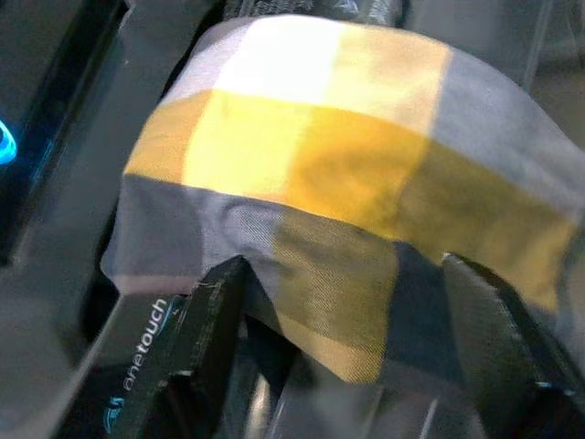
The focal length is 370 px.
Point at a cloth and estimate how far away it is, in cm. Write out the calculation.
Location: (340, 155)
Edge pixels: (330, 369), (410, 33)
Apparent size = sqrt((410 - 330)^2 + (369 - 33)^2) = 345 px
True size ≈ 10.3 cm
Distance = focal length * true size / apparent size = 370 * 10.3 / 345 = 11.0 cm
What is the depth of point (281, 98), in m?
0.111
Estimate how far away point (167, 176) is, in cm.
11.6
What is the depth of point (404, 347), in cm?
10.4
